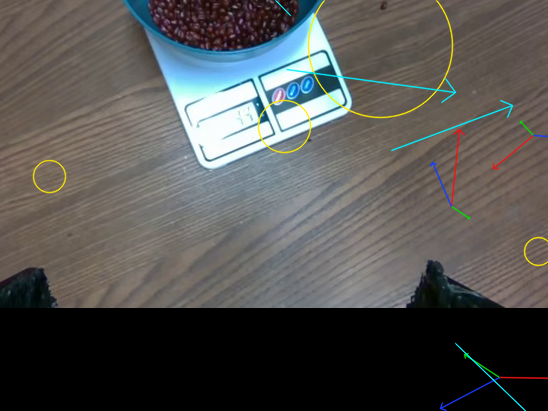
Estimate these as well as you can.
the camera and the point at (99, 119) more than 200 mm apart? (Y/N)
Y

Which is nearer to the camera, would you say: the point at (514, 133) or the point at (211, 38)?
the point at (211, 38)

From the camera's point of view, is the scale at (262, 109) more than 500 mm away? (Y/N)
N

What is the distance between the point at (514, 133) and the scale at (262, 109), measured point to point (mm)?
around 247 mm

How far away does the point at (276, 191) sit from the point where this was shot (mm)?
around 363 mm

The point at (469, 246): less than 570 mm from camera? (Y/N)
Y

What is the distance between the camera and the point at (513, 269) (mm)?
around 374 mm

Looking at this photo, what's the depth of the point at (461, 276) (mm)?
around 369 mm

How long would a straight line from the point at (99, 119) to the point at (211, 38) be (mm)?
around 139 mm

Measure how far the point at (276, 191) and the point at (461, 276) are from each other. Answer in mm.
around 187 mm

